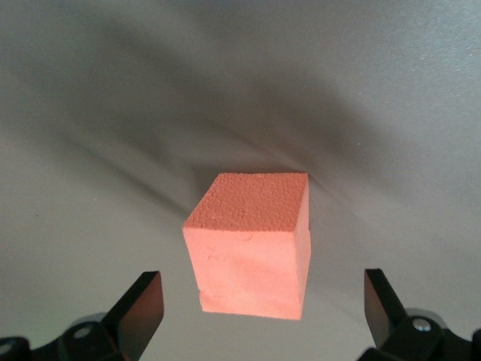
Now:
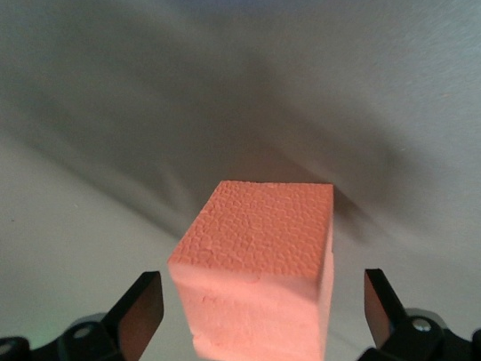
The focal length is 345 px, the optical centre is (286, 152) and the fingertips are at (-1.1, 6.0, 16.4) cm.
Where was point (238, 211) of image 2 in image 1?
[234, 193]
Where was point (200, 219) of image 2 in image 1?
[205, 199]
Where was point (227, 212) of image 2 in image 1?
[225, 194]
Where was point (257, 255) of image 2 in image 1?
[250, 221]
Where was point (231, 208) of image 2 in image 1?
[229, 191]
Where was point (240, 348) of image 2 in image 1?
[237, 299]
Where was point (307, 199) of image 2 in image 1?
[287, 184]
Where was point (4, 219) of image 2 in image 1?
[27, 214]
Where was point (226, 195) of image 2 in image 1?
[224, 183]
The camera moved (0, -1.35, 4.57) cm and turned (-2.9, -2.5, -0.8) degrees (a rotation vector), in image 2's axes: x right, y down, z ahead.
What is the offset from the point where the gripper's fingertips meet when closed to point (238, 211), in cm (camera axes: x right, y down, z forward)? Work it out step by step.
In image 1: (234, 193)
Lens distortion: small
Without the rotation = (234, 193) rotated by (2.9, 2.5, 0.8) degrees = (249, 175)
Disparity in y = 175 − 211 = -36 px
Pixels from centre = 175 − 152 = 23 px
Depth = (focal length × move down − pixels from centre × move ahead) ÷ disparity = (345 × (-1.35) − 23 × 4.57) ÷ (-36) = (-465.75 − 105.11) ÷ (-36) = -570.86 ÷ (-36) = 15.9 cm
Right of the camera = (x − centre x) × depth ÷ focal length = (238 − 286) × 15.9 ÷ 345 = -2.2 cm
Down from the camera = (y − centre y) × depth ÷ focal length = (211 − 152) × 15.9 ÷ 345 = 2.7 cm
Offset = (right, down, depth) − fingertips = (-2.2, 2.7, 15.9) − (-1.1, 6.0, 16.4) = (-1.1, -3.3, -0.5) cm
Between the fingers? no
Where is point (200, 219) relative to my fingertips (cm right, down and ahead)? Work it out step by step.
In image 1: (205, 199)
Lens distortion: small
Without the rotation = (205, 199) rotated by (2.9, 2.5, 0.8) degrees = (221, 180)
Disparity in y = 180 − 219 = -39 px
Pixels from centre = 180 − 152 = 28 px
Depth = (focal length × move down − pixels from centre × move ahead) ÷ disparity = (345 × (-1.35) − 28 × 4.57) ÷ (-39) = (-465.75 − 127.96) ÷ (-39) = -593.71 ÷ (-39) = 15.2 cm
Right of the camera = (x − centre x) × depth ÷ focal length = (200 − 286) × 15.2 ÷ 345 = -3.8 cm
Down from the camera = (y − centre y) × depth ÷ focal length = (219 − 152) × 15.2 ÷ 345 = 3.0 cm
Offset = (right, down, depth) − fingertips = (-3.8, 3.0, 15.2) − (-1.1, 6.0, 16.4) = (-2.7, -3.0, -1.2) cm
Between the fingers? no
